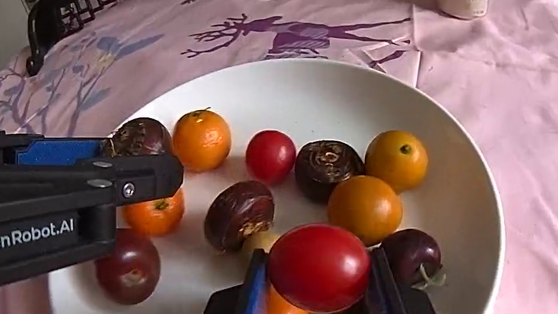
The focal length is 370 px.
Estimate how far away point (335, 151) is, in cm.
21.2
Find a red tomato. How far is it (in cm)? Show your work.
Position in the image: (319, 267)
Edge pixels: (267, 269), (369, 269)
Size in pixels = 369 − 267 = 102 px
Physical size ≈ 3.2 cm
Distance = focal length × physical size ÷ size in pixels = 370 × 3.2 ÷ 102 = 11.6 cm
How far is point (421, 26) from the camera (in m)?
0.365
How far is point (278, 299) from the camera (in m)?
0.144
